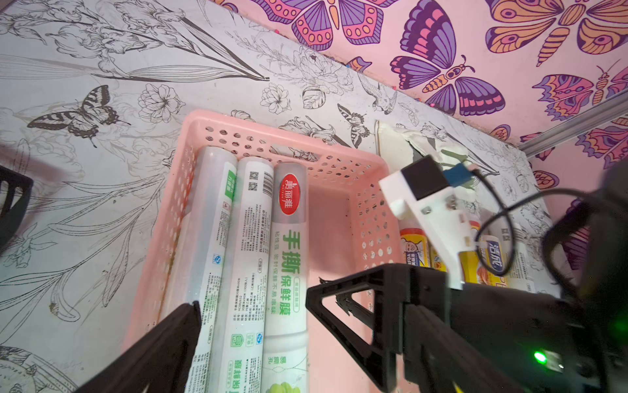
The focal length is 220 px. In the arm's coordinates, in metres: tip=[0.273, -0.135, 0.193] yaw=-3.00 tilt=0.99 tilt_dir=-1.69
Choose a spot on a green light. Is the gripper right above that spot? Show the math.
Green light: at (539, 355)
Where the gripper would land: (250, 314)
Gap right in the picture ≈ 0.120 m
Gap up in the picture ≈ -0.016 m
Picture right, in the arm's axes = (cos(yaw), sin(yaw)) = (cos(-3.00), sin(-3.00)) = (-0.990, -0.141)
Picture up, in the arm's axes = (-sin(yaw), cos(yaw)) = (0.141, -0.990)
Move = gap right * picture right + gap up * picture up = 0.120 * (-0.990, -0.141) + (-0.016) * (0.141, -0.990) = (-0.121, -0.001) m
Target = tip + move = (0.273, -0.135) + (-0.121, -0.001) = (0.152, -0.136) m
Distance to move = sqrt((-0.121)^2 + (-0.001)^2) = 0.121 m
Lined up (within 0.02 m)? 0.121 >= 0.02, so no
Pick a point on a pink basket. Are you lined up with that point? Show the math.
Pink basket: at (354, 228)
Where the gripper would land: (250, 314)
Gap right in the picture ≈ 0.152 m
Gap up in the picture ≈ 0.109 m
Picture right, in the arm's axes = (cos(yaw), sin(yaw)) = (cos(-3.00), sin(-3.00)) = (-0.990, -0.141)
Picture up, in the arm's axes = (-sin(yaw), cos(yaw)) = (0.141, -0.990)
Move = gap right * picture right + gap up * picture up = 0.152 * (-0.990, -0.141) + 0.109 * (0.141, -0.990) = (-0.135, -0.129) m
Target = tip + move = (0.273, -0.135) + (-0.135, -0.129) = (0.138, -0.264) m
Distance to move = sqrt((-0.135)^2 + (-0.129)^2) = 0.187 m
Lined up (within 0.02 m)? 0.187 >= 0.02, so no
